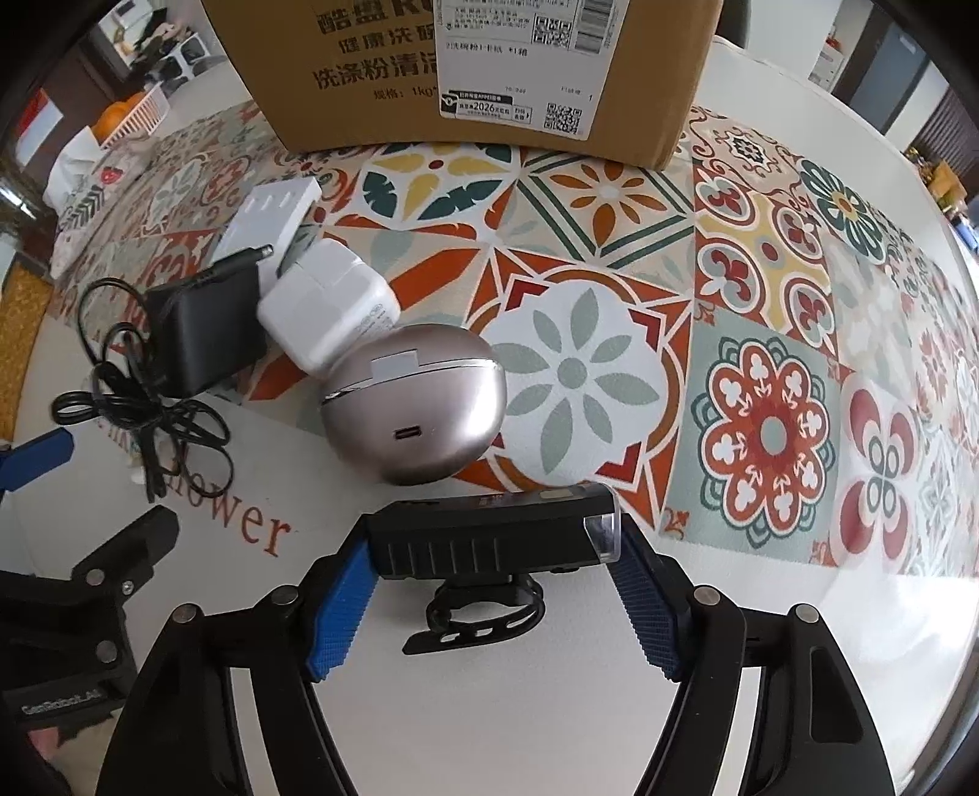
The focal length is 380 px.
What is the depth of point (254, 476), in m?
0.141
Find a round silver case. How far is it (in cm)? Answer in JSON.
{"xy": [413, 405], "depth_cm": 11.0}
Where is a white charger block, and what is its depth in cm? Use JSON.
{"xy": [331, 302], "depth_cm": 12.1}
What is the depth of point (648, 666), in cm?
11.5
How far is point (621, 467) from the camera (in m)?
0.132
